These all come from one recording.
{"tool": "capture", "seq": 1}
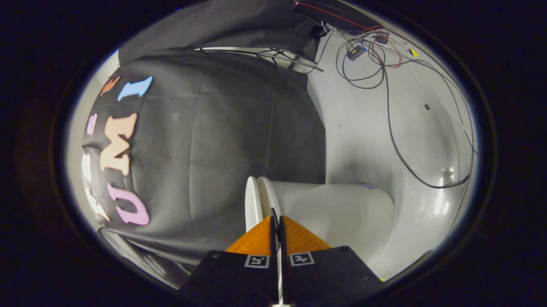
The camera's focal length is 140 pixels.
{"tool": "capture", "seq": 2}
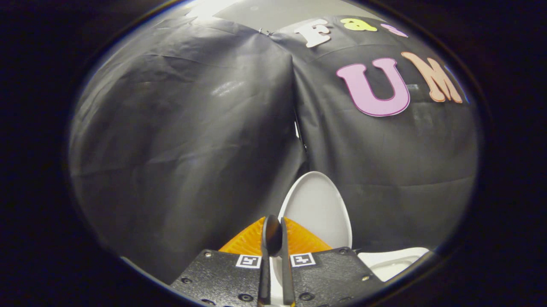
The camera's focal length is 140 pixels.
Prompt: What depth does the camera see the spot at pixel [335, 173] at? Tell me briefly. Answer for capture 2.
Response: The camera is 60.0 centimeters from the spot at pixel [335, 173].

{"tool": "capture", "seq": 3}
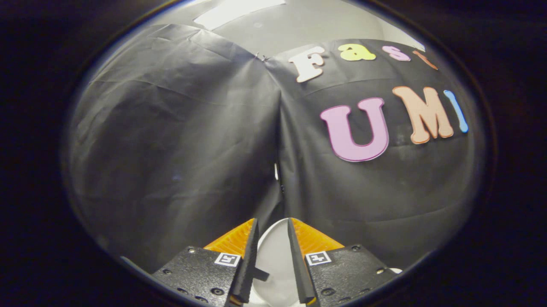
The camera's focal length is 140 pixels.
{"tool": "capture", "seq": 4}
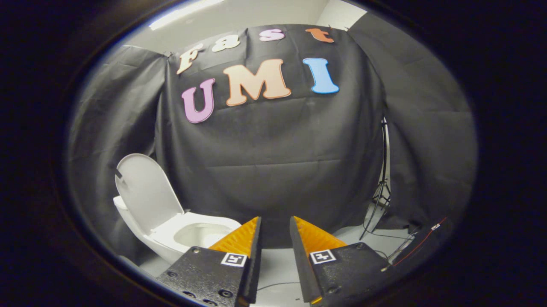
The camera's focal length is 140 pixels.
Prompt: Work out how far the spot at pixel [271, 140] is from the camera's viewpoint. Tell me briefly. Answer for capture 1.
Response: About 56.4 centimeters.

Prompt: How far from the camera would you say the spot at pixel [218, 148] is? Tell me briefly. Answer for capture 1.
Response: Its depth is about 49.4 centimeters.

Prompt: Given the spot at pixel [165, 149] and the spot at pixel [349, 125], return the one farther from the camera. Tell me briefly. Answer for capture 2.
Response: The spot at pixel [349, 125] sits farther back.

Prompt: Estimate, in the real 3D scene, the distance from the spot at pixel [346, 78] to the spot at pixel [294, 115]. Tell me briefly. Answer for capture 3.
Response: Straight line: 41.7 centimeters.

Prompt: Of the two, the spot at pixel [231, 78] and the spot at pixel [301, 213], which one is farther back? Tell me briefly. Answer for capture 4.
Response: It would be the spot at pixel [301, 213].

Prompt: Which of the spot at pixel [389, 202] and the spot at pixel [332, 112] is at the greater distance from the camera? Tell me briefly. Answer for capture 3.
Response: the spot at pixel [332, 112]

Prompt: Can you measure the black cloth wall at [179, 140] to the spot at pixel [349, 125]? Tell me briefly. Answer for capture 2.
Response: Around 62.6 centimeters.

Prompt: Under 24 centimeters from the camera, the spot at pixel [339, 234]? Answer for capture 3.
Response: No

